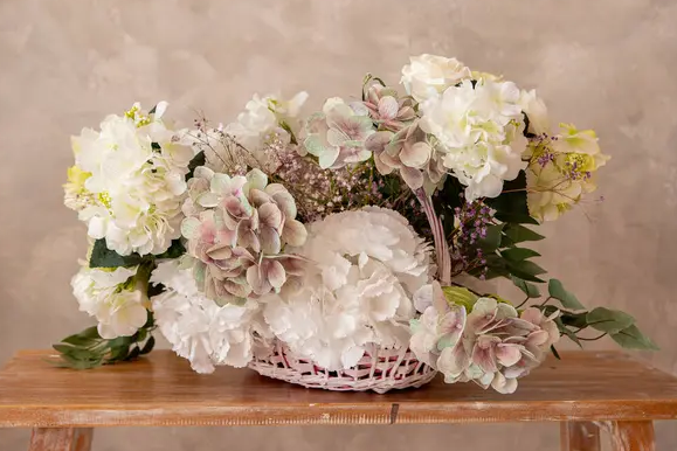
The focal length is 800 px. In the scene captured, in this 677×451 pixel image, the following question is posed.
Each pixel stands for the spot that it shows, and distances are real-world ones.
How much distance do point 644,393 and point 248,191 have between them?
2.05 ft

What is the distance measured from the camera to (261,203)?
38.7 inches

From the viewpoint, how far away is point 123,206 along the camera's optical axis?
1.03 meters

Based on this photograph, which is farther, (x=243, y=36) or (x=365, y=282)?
(x=243, y=36)

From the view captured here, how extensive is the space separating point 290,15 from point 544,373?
2.94 feet

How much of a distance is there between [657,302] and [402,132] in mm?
1049

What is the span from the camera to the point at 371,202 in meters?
1.12

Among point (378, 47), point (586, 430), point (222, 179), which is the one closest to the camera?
point (222, 179)

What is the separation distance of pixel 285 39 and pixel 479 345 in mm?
947

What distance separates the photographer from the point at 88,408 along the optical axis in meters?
1.01

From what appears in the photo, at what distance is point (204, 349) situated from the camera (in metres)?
1.10

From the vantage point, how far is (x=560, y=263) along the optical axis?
1.75 meters

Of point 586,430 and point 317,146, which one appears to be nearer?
point 317,146

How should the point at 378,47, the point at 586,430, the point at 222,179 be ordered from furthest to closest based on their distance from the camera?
the point at 378,47 → the point at 586,430 → the point at 222,179

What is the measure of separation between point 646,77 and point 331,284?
1.09 m

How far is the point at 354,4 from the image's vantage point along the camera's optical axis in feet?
5.56

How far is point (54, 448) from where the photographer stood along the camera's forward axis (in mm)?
1039

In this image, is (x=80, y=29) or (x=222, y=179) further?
(x=80, y=29)

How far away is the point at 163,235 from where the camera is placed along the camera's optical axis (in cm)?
106

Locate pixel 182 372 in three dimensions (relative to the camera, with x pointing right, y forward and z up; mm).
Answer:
(-245, 1269, -231)

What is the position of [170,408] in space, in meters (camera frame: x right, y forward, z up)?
(-0.21, 1.02, -0.23)

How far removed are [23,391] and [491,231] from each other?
676 millimetres

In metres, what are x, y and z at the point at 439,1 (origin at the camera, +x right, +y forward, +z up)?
(0.21, 1.71, 0.48)
